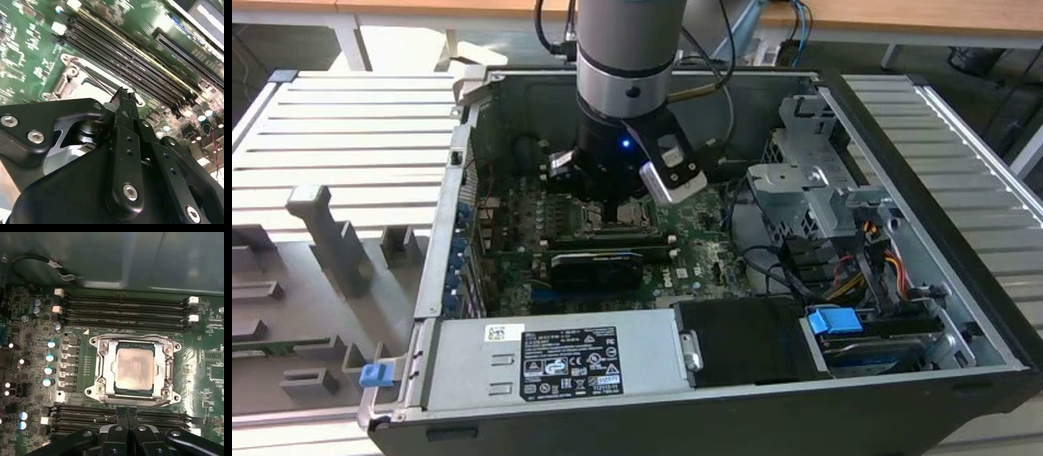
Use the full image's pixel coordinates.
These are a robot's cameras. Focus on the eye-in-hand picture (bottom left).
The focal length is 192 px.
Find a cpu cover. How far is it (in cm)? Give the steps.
Pixel: (105, 369)
Edges: (95, 368), (172, 370)
Size in the image = √((172 − 95)² + (370 − 368)²) = 77 px
True size ≈ 8.3 cm
Depth = focal length × true size / size in the image = 192 × 8.3 / 77 = 20.7 cm
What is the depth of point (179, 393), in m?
0.21
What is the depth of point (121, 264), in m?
0.18
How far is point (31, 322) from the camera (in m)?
0.22
